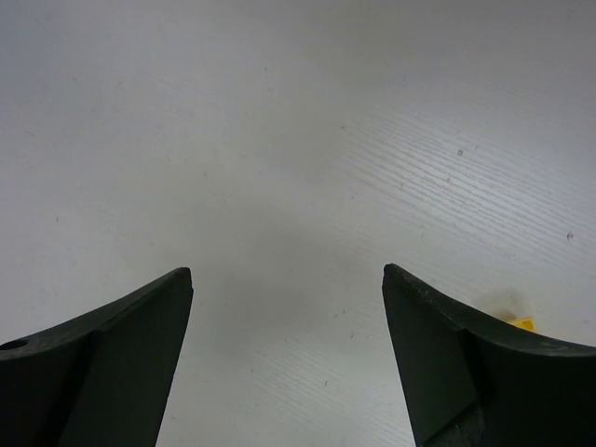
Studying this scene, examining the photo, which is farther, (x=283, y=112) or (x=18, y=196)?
(x=18, y=196)

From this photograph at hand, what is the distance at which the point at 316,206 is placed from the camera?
0.280 meters

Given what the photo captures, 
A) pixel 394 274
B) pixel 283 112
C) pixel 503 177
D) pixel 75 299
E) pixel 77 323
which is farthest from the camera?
pixel 75 299

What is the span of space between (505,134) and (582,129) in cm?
4.8

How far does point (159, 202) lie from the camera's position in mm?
305

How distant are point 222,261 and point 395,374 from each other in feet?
0.522

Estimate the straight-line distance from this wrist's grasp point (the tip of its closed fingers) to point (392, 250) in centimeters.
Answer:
14.2

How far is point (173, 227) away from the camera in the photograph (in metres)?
0.303

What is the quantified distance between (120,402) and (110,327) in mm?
20

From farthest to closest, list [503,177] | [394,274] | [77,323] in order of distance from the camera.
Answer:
[503,177] → [394,274] → [77,323]

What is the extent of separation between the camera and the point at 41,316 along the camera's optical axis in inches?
13.07

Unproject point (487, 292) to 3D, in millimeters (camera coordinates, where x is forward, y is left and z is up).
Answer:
(259, -133, -47)

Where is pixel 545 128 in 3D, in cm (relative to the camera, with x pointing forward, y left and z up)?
(24.8, -16.7, 6.7)

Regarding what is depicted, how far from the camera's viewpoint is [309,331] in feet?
0.935

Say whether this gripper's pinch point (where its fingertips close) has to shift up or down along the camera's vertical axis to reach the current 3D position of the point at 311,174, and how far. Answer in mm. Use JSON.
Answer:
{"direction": "up", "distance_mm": 58}

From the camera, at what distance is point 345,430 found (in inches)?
11.14

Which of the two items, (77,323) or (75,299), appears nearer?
(77,323)

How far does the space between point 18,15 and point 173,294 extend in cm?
35.3

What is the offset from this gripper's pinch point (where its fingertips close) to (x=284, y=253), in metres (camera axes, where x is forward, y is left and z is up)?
(0.137, 0.007, -0.002)

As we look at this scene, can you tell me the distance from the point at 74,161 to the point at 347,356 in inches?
11.14

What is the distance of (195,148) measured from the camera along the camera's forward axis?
297mm

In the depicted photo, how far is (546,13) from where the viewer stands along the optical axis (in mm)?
246

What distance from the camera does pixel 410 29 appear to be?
0.262 meters

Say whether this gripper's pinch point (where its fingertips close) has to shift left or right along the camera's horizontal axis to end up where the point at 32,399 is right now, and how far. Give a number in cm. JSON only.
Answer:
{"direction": "left", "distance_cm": 4.0}

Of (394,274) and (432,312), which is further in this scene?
(394,274)

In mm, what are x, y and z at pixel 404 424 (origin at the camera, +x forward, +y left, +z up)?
(274, -79, -149)

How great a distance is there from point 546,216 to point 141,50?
336 mm
